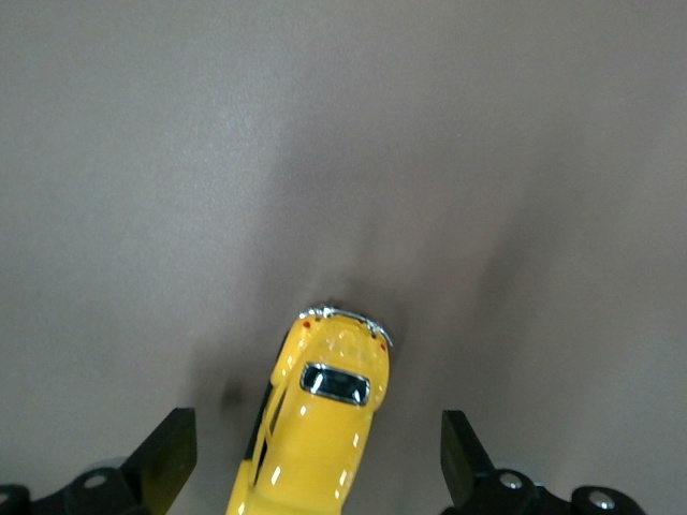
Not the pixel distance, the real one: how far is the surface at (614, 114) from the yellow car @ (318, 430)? 168 mm
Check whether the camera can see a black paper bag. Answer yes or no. No
